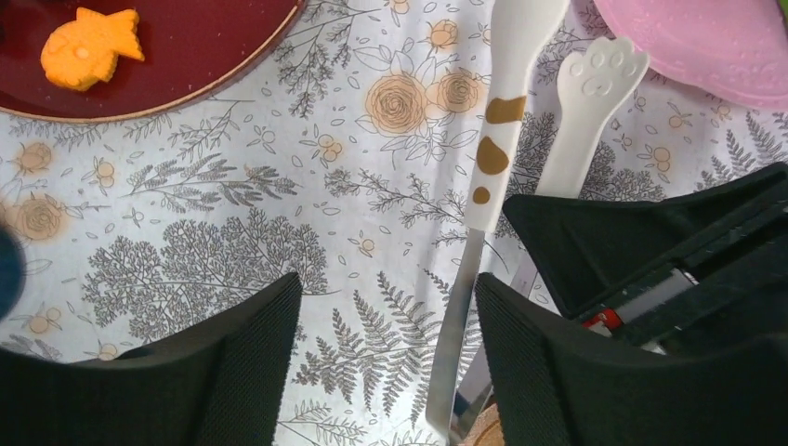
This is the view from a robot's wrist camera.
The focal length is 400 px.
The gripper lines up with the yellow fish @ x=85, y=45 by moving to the left.
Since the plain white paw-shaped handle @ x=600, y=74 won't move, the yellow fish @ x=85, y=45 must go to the right in the image to meet it.
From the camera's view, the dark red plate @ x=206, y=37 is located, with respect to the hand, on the left.
